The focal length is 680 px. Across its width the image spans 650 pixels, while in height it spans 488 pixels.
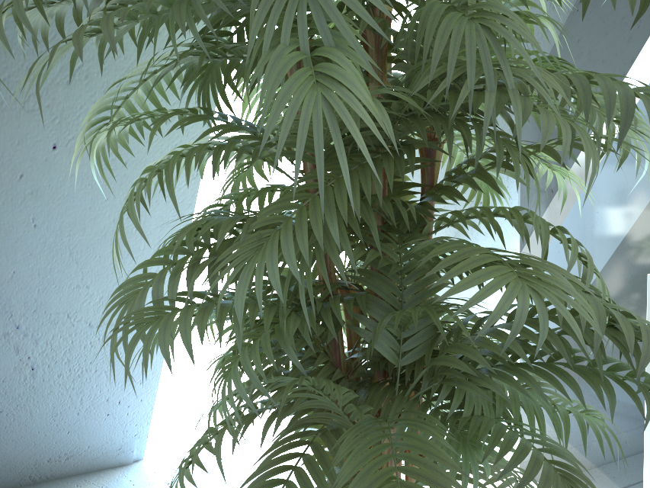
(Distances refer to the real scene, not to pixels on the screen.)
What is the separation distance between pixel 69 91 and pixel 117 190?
329 millimetres

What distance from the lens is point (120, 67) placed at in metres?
1.64

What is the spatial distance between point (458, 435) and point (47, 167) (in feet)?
4.24

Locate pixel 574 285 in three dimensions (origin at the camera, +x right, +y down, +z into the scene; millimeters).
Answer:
(329, 55, 893)

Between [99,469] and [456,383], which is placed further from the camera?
[99,469]

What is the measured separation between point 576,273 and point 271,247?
5.34ft

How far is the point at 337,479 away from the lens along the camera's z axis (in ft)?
2.53

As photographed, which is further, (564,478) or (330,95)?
(564,478)

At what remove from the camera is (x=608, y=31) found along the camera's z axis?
2024mm

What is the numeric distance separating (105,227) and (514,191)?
54.4 inches

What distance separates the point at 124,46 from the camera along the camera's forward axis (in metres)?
1.61

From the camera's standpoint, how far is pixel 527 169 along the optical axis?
2.83ft

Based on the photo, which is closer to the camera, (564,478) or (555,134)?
(564,478)

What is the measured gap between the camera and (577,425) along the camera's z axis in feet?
7.27

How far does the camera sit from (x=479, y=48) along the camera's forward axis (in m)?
0.63

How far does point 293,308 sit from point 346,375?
0.15 m

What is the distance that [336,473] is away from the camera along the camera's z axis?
1.02m

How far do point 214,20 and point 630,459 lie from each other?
1828 mm

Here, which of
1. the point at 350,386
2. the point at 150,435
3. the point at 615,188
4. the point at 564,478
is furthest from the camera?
the point at 150,435

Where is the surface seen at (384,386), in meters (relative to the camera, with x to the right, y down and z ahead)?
(0.09, 0.22, 1.06)

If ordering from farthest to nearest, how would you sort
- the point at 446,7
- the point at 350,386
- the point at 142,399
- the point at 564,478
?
the point at 142,399 → the point at 350,386 → the point at 564,478 → the point at 446,7

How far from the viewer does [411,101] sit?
66 centimetres

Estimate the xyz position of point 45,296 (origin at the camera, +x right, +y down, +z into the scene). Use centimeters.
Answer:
(-84, 16, 201)
